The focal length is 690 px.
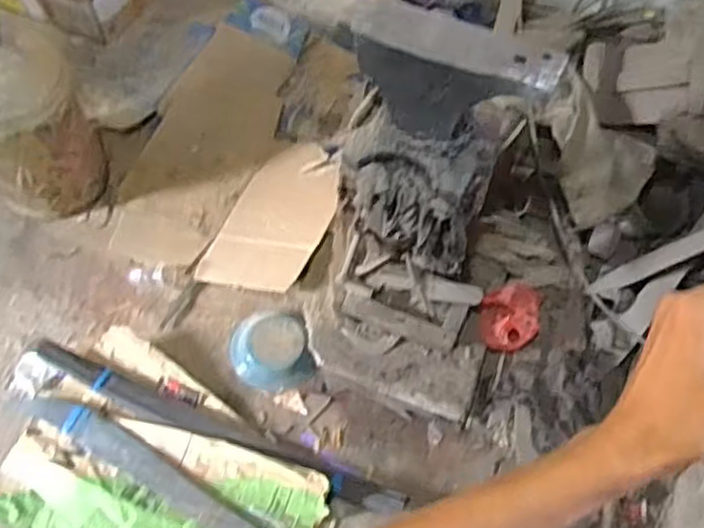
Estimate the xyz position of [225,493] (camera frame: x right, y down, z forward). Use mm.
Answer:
(-277, 503, 1516)

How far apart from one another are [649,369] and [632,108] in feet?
5.192

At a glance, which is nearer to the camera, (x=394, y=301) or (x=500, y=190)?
(x=394, y=301)

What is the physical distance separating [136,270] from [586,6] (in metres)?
1.451

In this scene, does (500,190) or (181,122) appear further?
(181,122)

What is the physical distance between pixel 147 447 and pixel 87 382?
0.214 metres

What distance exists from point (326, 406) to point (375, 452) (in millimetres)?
158

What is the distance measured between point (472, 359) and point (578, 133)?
2.049 feet

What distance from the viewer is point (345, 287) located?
1.589 meters

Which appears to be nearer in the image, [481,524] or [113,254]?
[481,524]

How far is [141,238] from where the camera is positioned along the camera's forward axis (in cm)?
189.4

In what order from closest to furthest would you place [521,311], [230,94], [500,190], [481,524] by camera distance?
[481,524], [521,311], [500,190], [230,94]

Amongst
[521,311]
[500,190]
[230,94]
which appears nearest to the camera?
[521,311]

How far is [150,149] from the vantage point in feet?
6.662

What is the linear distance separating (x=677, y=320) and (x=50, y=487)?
1.540 m

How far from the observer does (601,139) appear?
168.9 centimetres

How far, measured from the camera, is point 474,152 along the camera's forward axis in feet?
4.119

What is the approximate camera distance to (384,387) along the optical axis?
1598mm

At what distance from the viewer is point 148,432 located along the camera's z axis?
1614 mm

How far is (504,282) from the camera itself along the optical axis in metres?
1.678

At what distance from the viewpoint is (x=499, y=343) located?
1.558 metres

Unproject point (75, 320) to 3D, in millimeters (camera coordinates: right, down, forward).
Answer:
(-683, 144, 1779)

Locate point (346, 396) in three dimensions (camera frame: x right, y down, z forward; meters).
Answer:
(-0.013, 0.312, 1.610)
